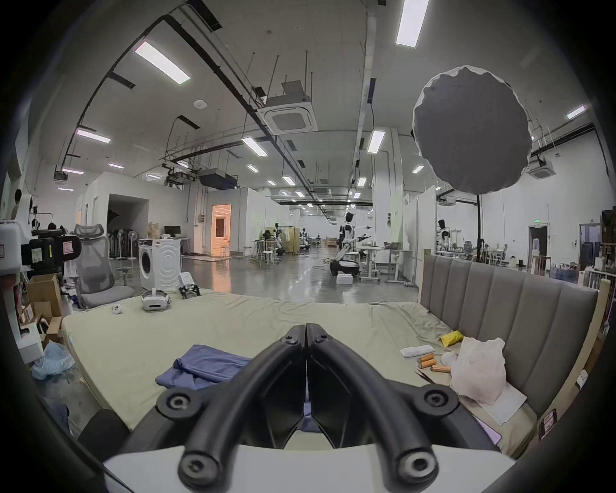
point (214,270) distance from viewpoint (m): 4.57
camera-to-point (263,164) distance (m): 7.66
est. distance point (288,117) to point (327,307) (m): 3.50
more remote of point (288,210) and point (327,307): point (288,210)
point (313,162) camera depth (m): 8.23
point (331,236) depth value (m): 7.68
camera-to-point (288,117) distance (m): 2.99
